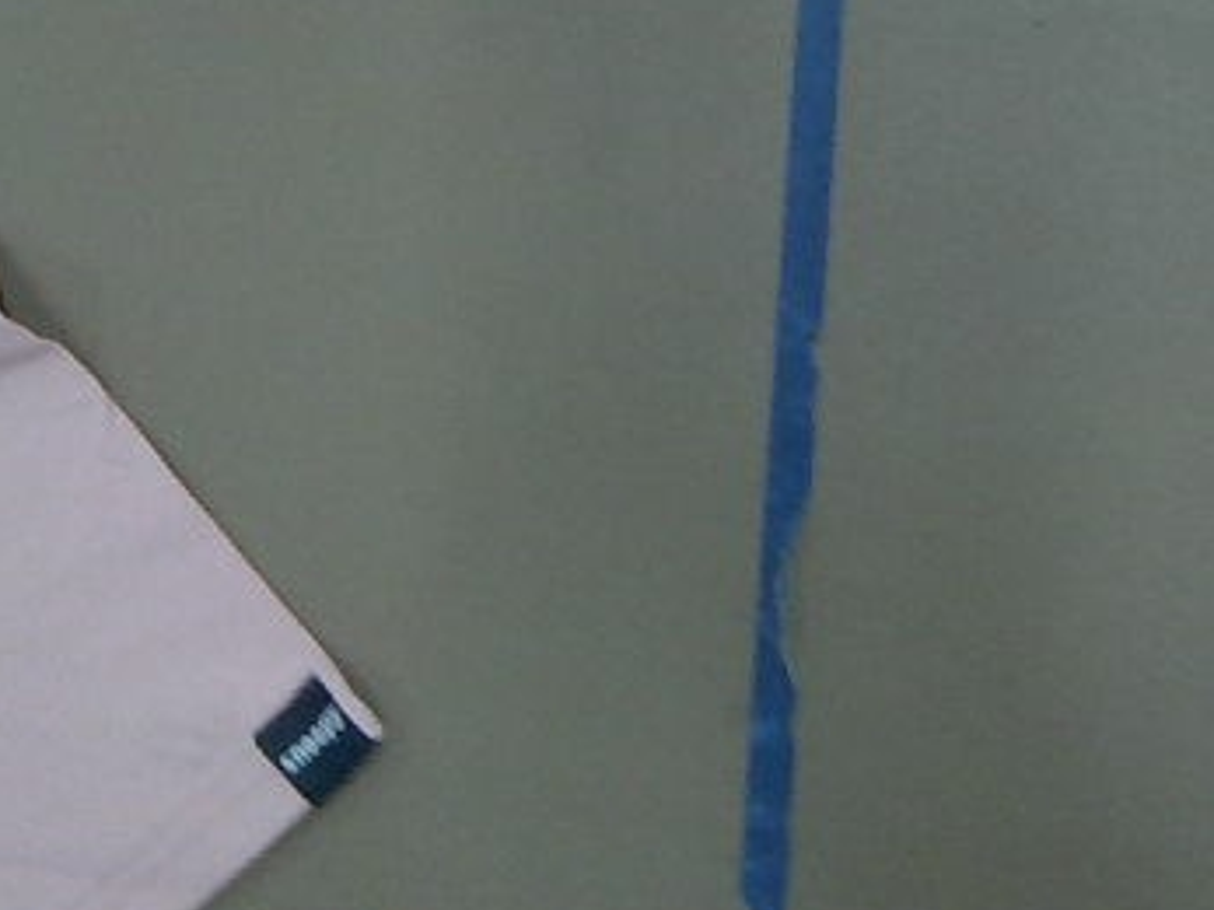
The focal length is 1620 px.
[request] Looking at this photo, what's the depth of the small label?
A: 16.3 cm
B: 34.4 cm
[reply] B
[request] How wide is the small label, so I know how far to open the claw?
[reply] 1.9 cm
